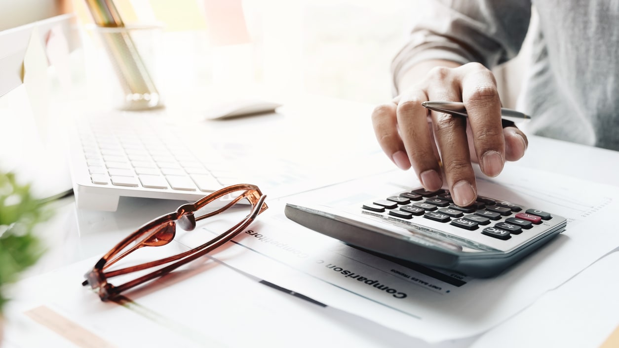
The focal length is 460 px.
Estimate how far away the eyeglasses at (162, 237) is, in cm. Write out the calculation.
Endpoints: (82, 285), (264, 194)
Real span: about 14.2 cm
Apparent span = sqrt((264 - 82)^2 + (285 - 194)^2) = 203 px
Distance = focal length * real span / apparent span = 460 * 14.2 / 203 = 32.2 cm
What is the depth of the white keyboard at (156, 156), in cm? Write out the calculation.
Endpoints: (75, 197), (240, 177)
Real span: about 16.7 cm
Apparent span = sqrt((240 - 75)^2 + (197 - 177)^2) = 166 px
Distance = focal length * real span / apparent span = 460 * 16.7 / 166 = 46.3 cm
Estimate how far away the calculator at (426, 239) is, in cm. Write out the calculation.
Endpoints: (287, 203), (520, 259)
Real span: about 15.9 cm
Apparent span = sqrt((520 - 287)^2 + (259 - 203)^2) = 240 px
Distance = focal length * real span / apparent span = 460 * 15.9 / 240 = 30.5 cm
